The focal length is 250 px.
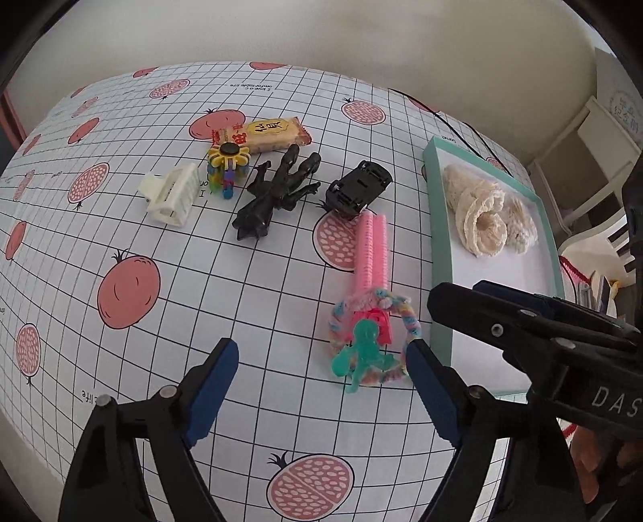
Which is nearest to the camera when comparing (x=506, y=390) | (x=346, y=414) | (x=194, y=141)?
(x=346, y=414)

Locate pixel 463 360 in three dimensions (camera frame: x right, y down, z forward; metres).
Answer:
(0.132, 0.077, 0.190)

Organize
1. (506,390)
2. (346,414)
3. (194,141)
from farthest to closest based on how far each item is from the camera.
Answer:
1. (194,141)
2. (506,390)
3. (346,414)

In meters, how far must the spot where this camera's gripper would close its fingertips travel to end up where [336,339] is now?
0.036

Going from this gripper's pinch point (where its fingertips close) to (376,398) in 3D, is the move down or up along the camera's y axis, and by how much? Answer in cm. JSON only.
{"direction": "down", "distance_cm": 5.9}

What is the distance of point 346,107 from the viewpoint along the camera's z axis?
29.0 centimetres

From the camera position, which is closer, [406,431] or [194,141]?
[406,431]

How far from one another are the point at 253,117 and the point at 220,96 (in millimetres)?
85

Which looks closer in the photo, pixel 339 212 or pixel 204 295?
pixel 204 295

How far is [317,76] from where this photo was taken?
315 millimetres

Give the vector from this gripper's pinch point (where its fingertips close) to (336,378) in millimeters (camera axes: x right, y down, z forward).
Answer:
(12, 40, 40)

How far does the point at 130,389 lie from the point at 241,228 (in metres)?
0.159

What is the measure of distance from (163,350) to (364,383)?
153mm

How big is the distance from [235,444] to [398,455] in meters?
0.128

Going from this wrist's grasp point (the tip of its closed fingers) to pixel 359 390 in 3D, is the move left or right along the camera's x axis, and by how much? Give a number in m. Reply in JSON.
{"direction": "right", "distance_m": 0.030}

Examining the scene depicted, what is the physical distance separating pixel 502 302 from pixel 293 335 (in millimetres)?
139

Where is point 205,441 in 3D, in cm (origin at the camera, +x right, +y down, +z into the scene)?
(-8.4, 12.0, 13.7)

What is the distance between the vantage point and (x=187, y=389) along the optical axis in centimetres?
7.2

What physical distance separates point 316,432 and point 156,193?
232 millimetres

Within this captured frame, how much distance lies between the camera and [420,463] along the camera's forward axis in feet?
0.504

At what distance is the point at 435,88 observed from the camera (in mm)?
362

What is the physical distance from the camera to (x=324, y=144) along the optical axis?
251 mm

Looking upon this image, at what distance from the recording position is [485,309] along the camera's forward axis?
0.080m

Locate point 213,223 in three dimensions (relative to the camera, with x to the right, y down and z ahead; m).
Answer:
(-0.092, -0.046, 0.196)

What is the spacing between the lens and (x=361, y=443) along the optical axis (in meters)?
0.155

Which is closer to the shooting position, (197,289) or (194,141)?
(197,289)

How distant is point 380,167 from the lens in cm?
22.1
